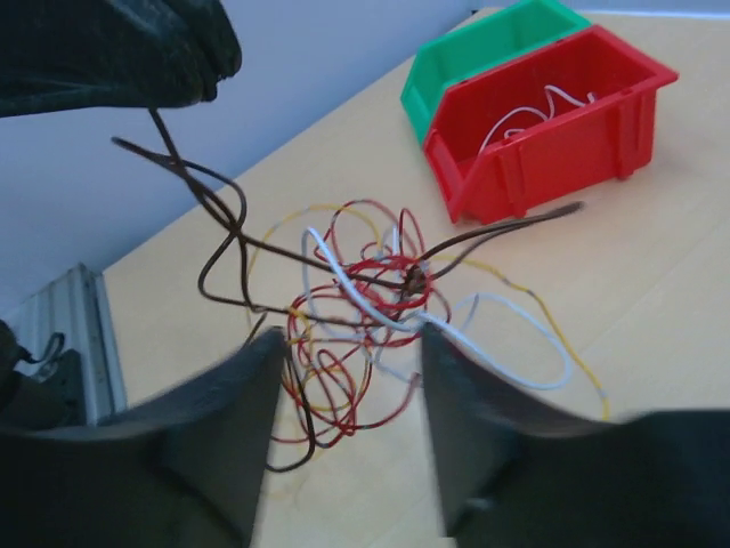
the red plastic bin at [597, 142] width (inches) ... 5.2
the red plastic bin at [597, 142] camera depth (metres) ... 0.341
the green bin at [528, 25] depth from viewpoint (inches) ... 19.2
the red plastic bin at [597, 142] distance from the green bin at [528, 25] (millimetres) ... 225
